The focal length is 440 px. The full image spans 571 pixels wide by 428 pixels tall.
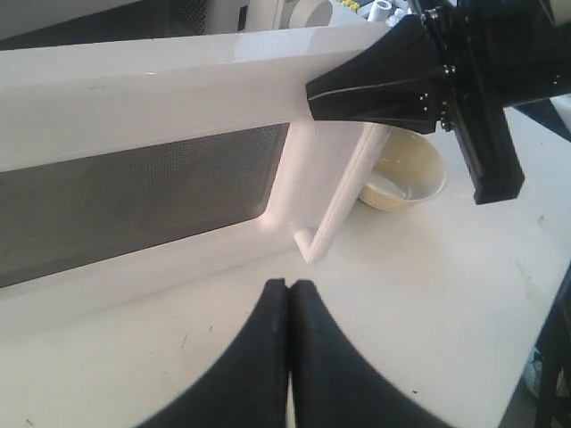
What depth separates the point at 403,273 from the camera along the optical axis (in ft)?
1.607

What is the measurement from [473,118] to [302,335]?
16.9 centimetres

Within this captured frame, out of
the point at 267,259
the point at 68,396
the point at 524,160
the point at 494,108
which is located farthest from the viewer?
the point at 524,160

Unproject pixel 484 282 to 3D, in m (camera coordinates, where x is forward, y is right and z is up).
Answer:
(0.499, 0.227, -0.099)

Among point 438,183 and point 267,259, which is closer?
point 267,259

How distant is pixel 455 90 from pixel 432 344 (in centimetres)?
30.2

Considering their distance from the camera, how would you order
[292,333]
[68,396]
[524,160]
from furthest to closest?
1. [524,160]
2. [68,396]
3. [292,333]

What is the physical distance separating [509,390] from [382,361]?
0.123 m

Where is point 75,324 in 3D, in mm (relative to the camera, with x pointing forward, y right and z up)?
(392, -184, -115)

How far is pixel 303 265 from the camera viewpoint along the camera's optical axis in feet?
1.558

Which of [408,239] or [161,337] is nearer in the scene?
[161,337]

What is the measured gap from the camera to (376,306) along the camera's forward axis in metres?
0.456

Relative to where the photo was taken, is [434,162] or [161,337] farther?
[434,162]

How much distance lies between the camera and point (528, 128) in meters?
0.727

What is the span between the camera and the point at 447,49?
0.216 m

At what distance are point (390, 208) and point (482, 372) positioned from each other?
193 mm

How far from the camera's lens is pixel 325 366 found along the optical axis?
0.076 m

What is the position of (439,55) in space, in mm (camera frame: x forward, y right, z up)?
(215, 75, 67)

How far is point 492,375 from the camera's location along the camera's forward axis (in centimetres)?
42.6

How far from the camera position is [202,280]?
1.452ft

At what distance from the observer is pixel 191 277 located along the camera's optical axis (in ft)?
1.435

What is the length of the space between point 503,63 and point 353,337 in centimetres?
29.9

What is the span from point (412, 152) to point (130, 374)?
41.3 cm
